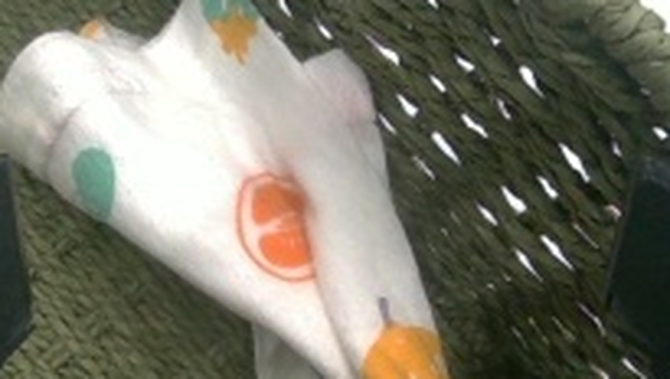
Q: From the camera, how far is the cloth @ (x=295, y=272)?
A: It's roughly 144 millimetres from the lens.
Q: Who is nearer to the camera, pixel (x=119, y=249) or pixel (x=384, y=364)?
A: Pixel (x=384, y=364) sits closer.
Q: Find the depth of pixel (x=302, y=164).
A: Approximately 150 millimetres.
Q: Let me know the depth of pixel (x=452, y=272).
A: I'd estimate 178 millimetres.
Q: Measure how much further back pixel (x=321, y=70) is relative to pixel (x=586, y=76).
A: by 49 millimetres
Q: Is pixel (x=272, y=341) less than 82 millimetres from the camera?
A: no
Q: Checking: how far is pixel (x=321, y=70) from the cloth @ (x=295, y=272)?
A: 42 millimetres
Q: Between pixel (x=272, y=341) and pixel (x=119, y=249), how far is it?
A: Close to 51 millimetres.
